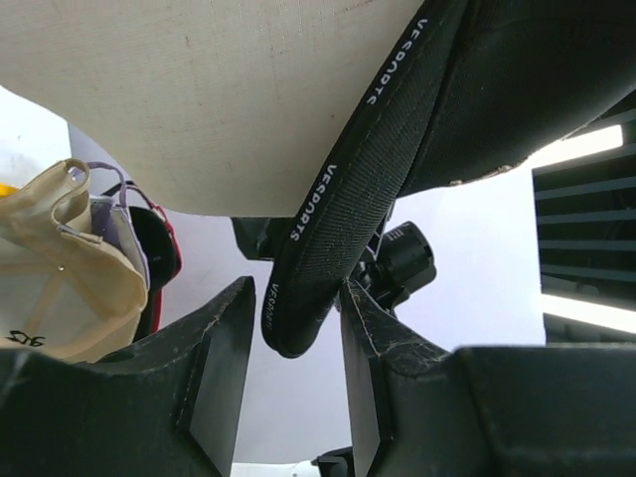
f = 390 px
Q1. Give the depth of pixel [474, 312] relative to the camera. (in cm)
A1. About 85.9 centimeters.

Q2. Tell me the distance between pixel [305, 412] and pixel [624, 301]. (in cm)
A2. Around 194.2 centimeters, point to point.

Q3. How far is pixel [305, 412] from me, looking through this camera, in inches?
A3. Roughly 30.7 inches.

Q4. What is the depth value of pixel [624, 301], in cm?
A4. Roughly 191.9 centimeters from the viewpoint.

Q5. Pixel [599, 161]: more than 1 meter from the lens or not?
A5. Yes.

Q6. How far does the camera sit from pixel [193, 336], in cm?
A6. 8.7 centimeters.

